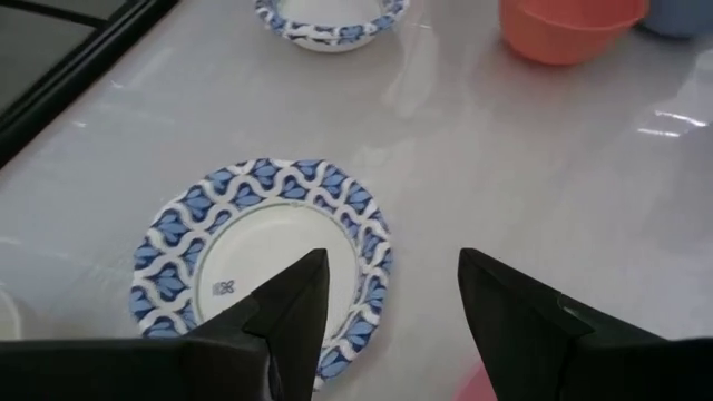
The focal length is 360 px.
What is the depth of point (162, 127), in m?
0.39
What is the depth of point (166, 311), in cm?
27.2
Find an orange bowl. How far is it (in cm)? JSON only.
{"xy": [560, 31], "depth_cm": 39.2}
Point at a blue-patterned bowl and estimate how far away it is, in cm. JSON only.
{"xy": [320, 38], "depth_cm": 42.5}
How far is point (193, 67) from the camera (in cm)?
44.8
